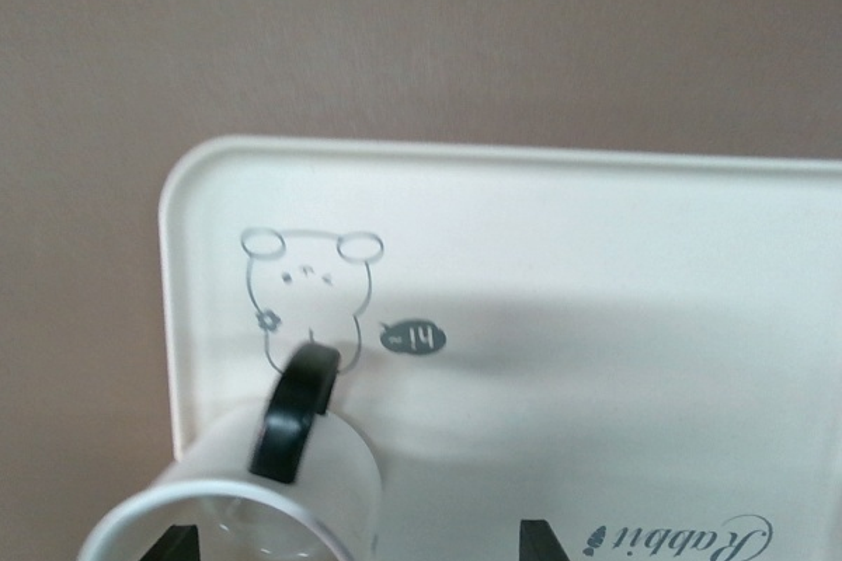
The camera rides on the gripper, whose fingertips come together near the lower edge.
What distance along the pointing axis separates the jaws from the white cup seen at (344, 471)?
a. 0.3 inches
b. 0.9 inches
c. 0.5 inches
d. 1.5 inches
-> d
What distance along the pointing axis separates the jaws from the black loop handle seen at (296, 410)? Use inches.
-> 0.4 inches
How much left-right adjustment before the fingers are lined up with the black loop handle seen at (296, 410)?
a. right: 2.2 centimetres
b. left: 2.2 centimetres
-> b
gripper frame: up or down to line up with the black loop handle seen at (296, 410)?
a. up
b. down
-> a
